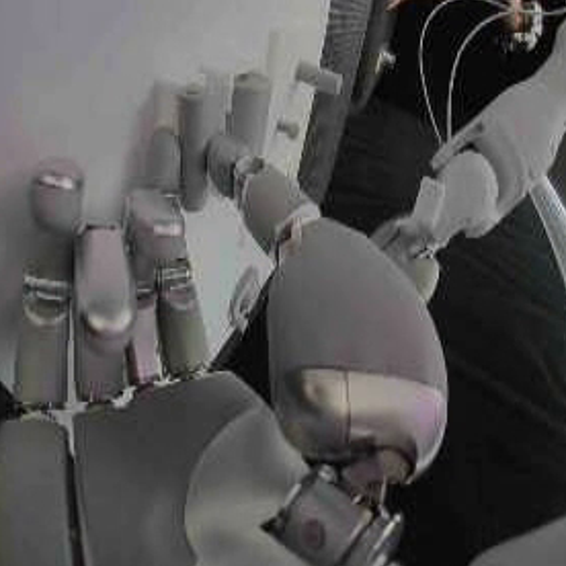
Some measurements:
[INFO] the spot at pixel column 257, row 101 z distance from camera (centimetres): 13.0
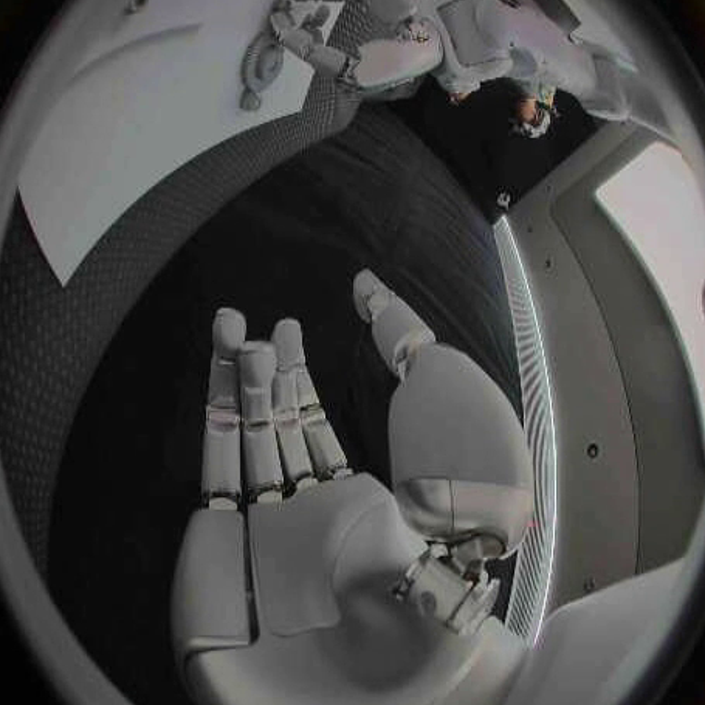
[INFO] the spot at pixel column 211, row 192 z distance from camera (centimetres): 21.1
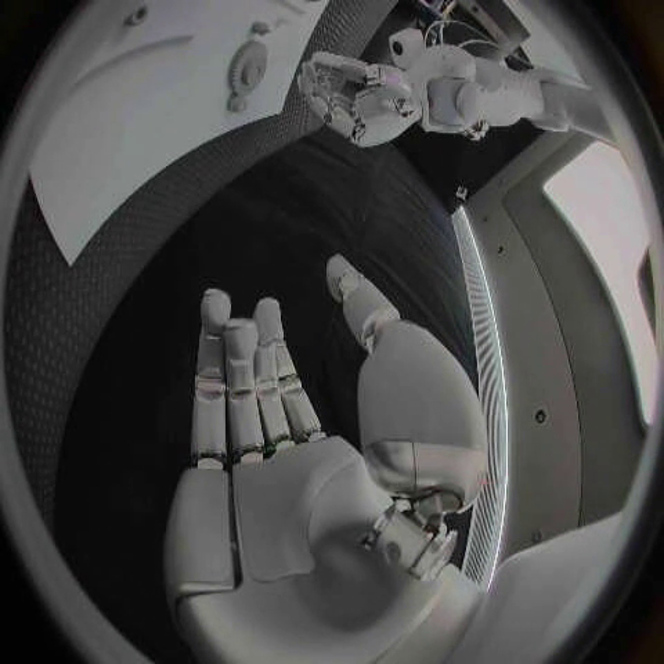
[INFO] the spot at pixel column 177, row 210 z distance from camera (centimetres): 18.7
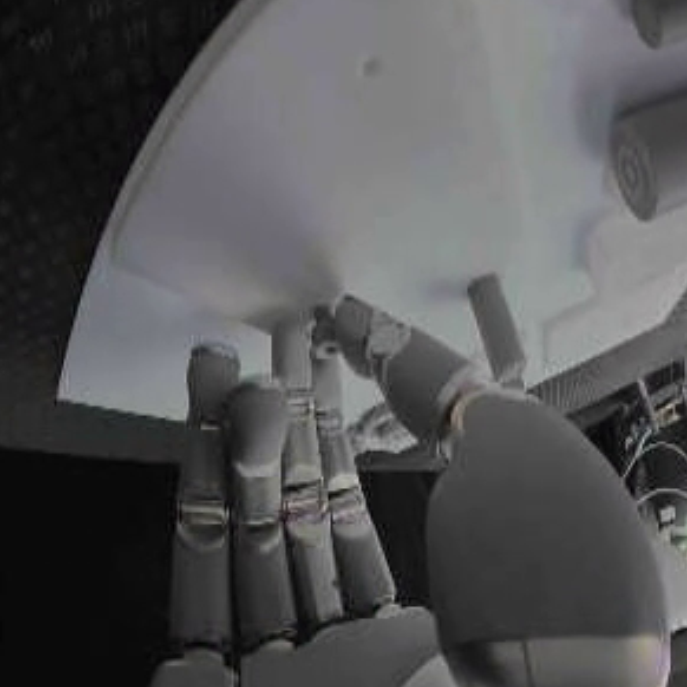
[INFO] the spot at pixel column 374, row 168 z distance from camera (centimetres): 9.1
